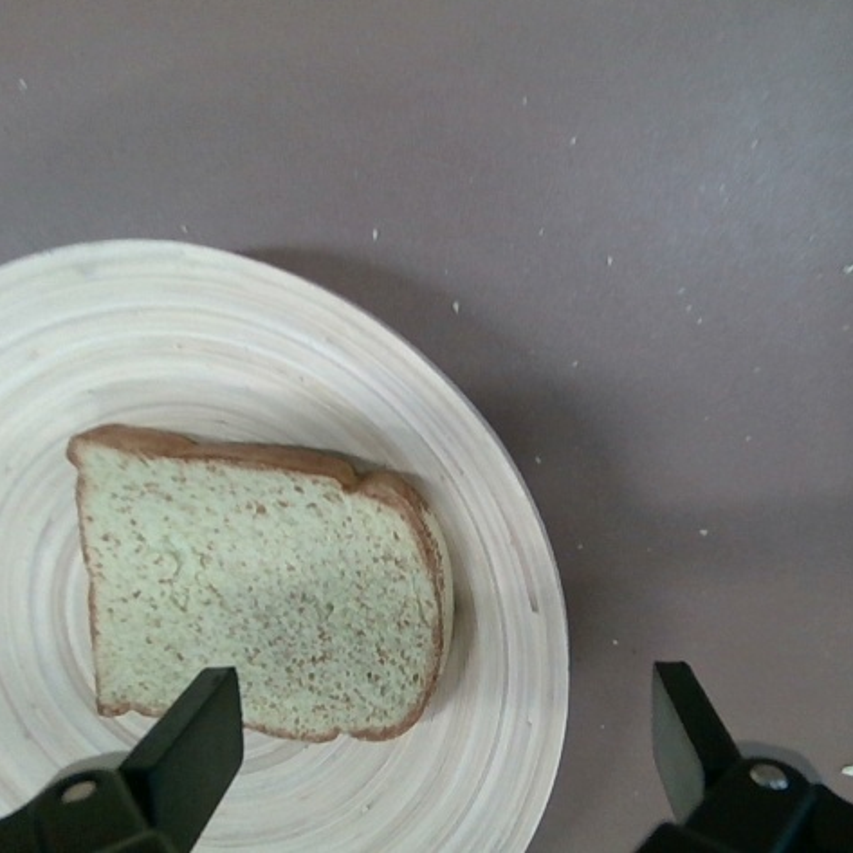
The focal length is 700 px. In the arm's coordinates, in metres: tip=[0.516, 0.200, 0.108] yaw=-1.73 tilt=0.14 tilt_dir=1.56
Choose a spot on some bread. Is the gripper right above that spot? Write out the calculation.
Bread: pixel (255, 590)
Spot straight below the gripper: (491, 564)
Error right in the picture ≈ -0.088 m
Error up in the picture ≈ -0.013 m
Picture right, in the arm's axes = (cos(yaw), sin(yaw)) = (cos(-1.73), sin(-1.73)) = (-0.159, -0.987)
Picture up, in the arm's axes = (-sin(yaw), cos(yaw)) = (0.987, -0.159)
Move = error right × picture right + error up × picture up = -0.088 × (-0.159, -0.987) + (-0.013) × (0.987, -0.159) = (0.001, 0.089) m
New position = tip + move = (0.516, 0.200) + (0.001, 0.089) = (0.517, 0.289) m
Length of the move = √(0.001² + 0.089²) = 0.089 m
Lined up (within 0.02 m)? 0.089 ≥ 0.02, so no
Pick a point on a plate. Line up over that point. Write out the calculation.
Plate: pixel (489, 509)
Spot straight below the gripper: (491, 564)
Error right in the picture ≈ 0.000 m
Error up in the picture ≈ 0.020 m
Picture right, in the arm's axes = (cos(yaw), sin(yaw)) = (cos(-1.73), sin(-1.73)) = (-0.159, -0.987)
Picture up, in the arm's axes = (-sin(yaw), cos(yaw)) = (0.987, -0.159)
Move = error right × picture right + error up × picture up = 0.000 × (-0.159, -0.987) + 0.020 × (0.987, -0.159) = (0.020, -0.003) m
New position = tip + move = (0.516, 0.200) + (0.020, -0.003) = (0.536, 0.197) m
Length of the move = √(0.020² + (-0.003)²) = 0.02022 m
Lined up already (within 0.02 m)? 0.02022 ≥ 0.02, so no
